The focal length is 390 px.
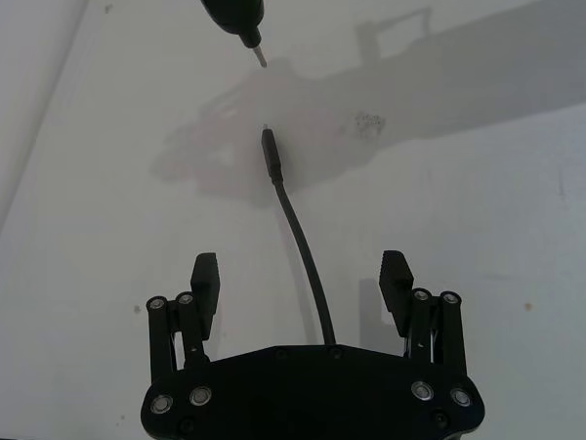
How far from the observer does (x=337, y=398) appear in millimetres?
92

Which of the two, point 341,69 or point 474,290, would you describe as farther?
point 341,69

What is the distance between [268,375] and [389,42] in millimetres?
213

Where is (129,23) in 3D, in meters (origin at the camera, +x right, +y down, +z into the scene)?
(-0.143, -0.171, 0.330)

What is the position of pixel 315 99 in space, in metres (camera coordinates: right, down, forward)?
(0.014, -0.074, 0.237)

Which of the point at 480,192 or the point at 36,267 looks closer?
the point at 480,192

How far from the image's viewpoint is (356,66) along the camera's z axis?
0.24 meters

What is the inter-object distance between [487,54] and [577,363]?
0.526ft

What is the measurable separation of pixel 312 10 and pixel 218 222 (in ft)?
0.53

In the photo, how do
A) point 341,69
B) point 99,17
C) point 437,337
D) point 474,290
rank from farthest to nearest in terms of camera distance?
point 99,17
point 341,69
point 474,290
point 437,337

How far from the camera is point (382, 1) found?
24.8cm

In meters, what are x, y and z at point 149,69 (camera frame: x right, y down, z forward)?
(-0.113, -0.118, 0.299)

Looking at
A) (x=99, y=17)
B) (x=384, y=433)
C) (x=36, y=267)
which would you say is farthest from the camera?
(x=99, y=17)

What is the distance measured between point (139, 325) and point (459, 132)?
21.2cm

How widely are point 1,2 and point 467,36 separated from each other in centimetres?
38.6

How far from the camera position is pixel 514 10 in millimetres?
217

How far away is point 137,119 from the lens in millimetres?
286

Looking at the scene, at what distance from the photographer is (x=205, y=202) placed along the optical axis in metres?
0.24

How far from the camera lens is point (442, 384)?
0.318ft

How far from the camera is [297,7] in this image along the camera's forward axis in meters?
0.27

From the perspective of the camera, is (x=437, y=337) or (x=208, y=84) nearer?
(x=437, y=337)

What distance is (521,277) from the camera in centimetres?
17.2
